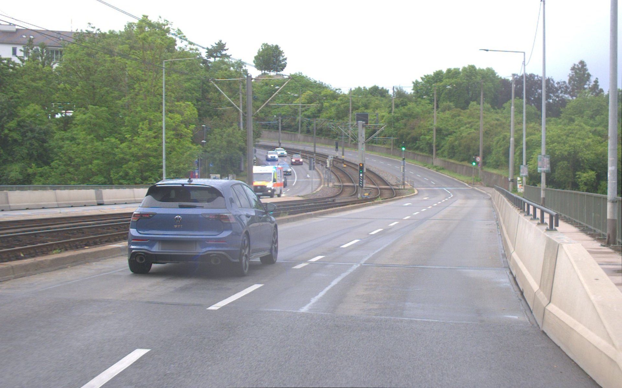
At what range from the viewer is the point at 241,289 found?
1451cm

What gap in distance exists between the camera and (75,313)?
1185 cm

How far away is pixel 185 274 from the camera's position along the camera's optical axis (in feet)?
53.6

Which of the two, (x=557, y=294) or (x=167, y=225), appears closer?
(x=557, y=294)

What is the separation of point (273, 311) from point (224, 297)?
1593mm

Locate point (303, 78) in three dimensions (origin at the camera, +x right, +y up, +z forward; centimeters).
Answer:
(-24, 515, 5156)

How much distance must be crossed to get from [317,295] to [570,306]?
4276 mm

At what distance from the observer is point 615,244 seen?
22.5 meters

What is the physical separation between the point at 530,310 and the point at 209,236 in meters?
4.62

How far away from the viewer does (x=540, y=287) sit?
1338 cm

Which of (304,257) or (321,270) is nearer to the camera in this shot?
(321,270)

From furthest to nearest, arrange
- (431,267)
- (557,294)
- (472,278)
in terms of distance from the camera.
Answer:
(431,267) → (472,278) → (557,294)

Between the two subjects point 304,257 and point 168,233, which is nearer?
point 168,233

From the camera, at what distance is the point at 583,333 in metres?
9.44

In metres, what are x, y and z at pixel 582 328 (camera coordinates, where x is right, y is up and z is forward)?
(2.35, -1.19, 9.52)

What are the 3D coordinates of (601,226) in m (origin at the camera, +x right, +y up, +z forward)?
(7.27, -0.90, 27.58)

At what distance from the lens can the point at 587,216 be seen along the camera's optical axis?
32.5m

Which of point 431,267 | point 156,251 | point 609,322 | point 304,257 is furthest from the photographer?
point 304,257

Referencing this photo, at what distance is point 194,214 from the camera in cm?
1527

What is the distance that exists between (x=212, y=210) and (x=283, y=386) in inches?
291

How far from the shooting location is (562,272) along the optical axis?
1137 centimetres

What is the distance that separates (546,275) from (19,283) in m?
6.87

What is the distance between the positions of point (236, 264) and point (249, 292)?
135 cm
